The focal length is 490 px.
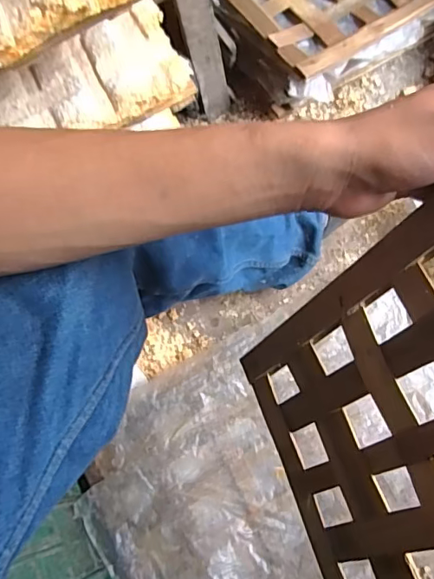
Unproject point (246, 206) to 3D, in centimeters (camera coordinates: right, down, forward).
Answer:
(2.0, -4.7, 28.2)

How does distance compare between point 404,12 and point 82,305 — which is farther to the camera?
point 404,12

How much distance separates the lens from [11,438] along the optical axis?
0.350 m

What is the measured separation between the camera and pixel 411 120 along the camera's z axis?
0.801 feet

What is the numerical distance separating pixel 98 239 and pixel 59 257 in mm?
27

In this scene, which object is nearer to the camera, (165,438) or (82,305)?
(82,305)

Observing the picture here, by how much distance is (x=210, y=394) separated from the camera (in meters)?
0.700

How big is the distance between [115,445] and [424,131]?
593 mm

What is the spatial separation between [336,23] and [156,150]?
0.674 meters

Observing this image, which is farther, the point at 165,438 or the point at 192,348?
the point at 192,348

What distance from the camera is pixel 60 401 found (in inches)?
14.31

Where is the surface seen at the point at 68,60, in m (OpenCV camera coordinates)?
(-0.161, -0.263, 0.617)

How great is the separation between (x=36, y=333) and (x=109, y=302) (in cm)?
5.3

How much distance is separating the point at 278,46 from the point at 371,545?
71.7 centimetres

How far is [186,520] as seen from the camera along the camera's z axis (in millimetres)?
656

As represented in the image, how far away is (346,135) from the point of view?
250 mm

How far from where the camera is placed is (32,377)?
0.347m

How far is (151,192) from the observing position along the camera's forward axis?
0.279 meters

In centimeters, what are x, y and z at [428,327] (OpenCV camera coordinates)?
(15.2, 2.7, 32.7)

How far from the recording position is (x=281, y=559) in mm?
625

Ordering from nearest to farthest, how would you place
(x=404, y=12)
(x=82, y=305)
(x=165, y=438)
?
(x=82, y=305) < (x=165, y=438) < (x=404, y=12)

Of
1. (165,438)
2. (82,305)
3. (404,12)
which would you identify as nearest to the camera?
(82,305)

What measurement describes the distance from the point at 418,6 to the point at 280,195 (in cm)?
73.2
